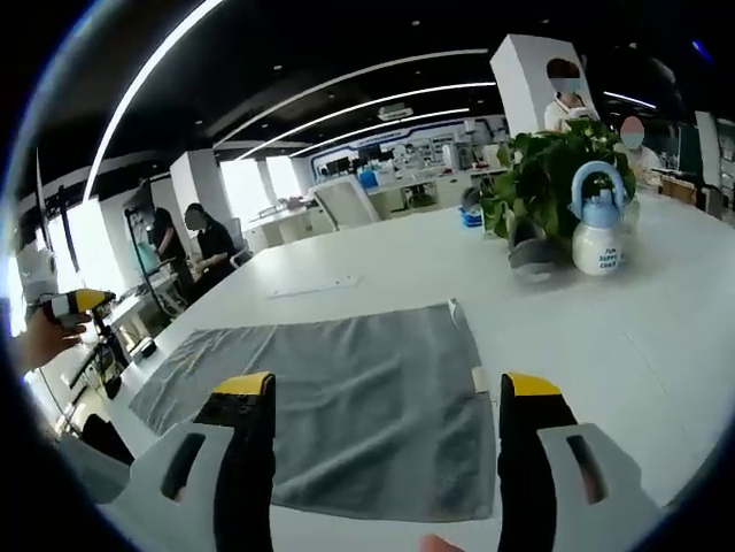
Which lies at a shorter distance from the camera: the spot at x=515, y=290 or the spot at x=542, y=116?
=> The spot at x=515, y=290
How far from the camera would you say the spot at x=471, y=239 is (metres)?
=> 0.65 m
Need the closer of the spot at x=173, y=292 and the spot at x=340, y=190 to the camera.
=> The spot at x=340, y=190
Estimate how far from the lens the spot at x=199, y=189 is. Use metres.
=> 3.42 m
How far back from the lens is the spot at x=470, y=430 (metres)?
=> 0.19 m
If I drew a straight line from the spot at x=542, y=116 to the spot at x=471, y=239, how long would it be (metres)?
=> 2.82 m
The spot at x=515, y=290 to the spot at x=340, y=190, how far (metres)?
=> 1.10 m
